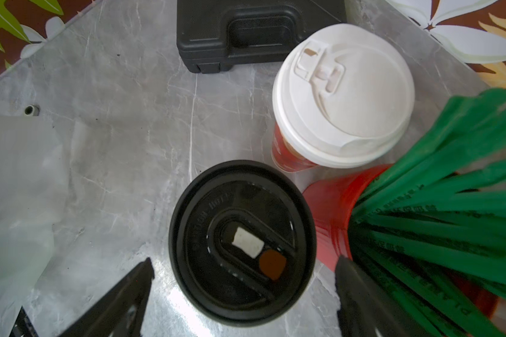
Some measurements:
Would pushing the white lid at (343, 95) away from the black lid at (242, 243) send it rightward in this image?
Yes.
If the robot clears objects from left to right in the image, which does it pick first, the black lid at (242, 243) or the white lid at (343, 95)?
The black lid.
